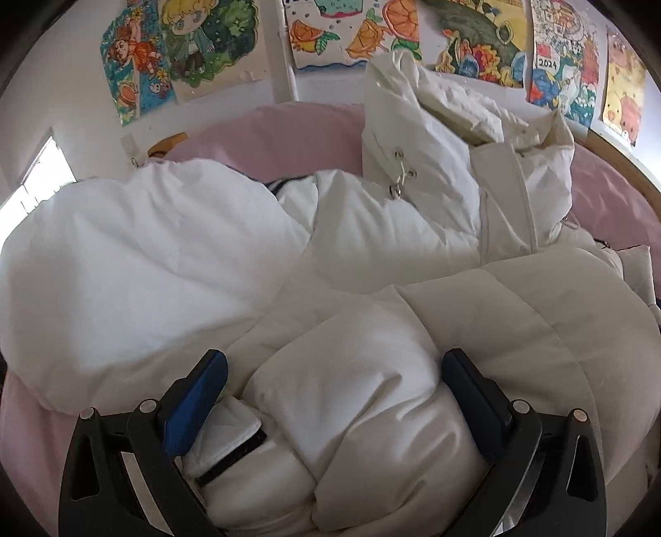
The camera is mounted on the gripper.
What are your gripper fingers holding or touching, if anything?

Puffy white fabric, it appears

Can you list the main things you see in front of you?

White puffer jacket, pink bedding, colourful pictures, gripper fingers

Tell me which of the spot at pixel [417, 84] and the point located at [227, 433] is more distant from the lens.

The spot at pixel [417, 84].

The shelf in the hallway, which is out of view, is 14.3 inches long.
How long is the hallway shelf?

14.3 inches

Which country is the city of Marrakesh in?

Morocco

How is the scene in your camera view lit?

Fairly soft light, with a bright patch at the left

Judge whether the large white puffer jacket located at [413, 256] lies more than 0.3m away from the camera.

No.

